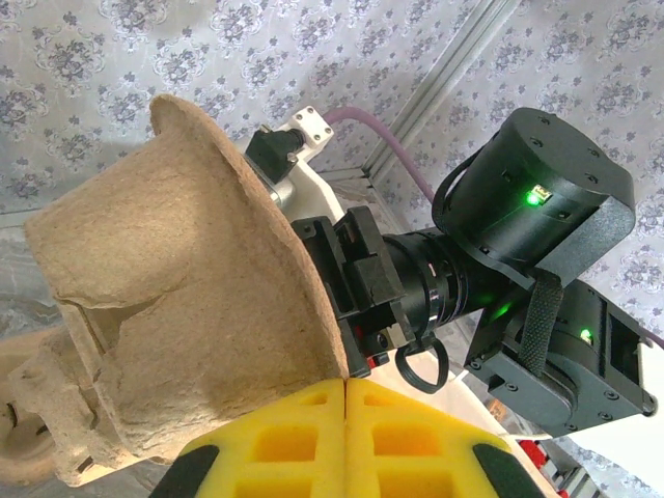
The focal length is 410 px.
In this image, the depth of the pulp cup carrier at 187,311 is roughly 103 mm.
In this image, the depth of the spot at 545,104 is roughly 660 mm.
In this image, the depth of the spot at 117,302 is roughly 101 mm.
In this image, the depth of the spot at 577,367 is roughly 197 mm.
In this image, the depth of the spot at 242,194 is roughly 95 mm.
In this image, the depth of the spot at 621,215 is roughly 165 mm.
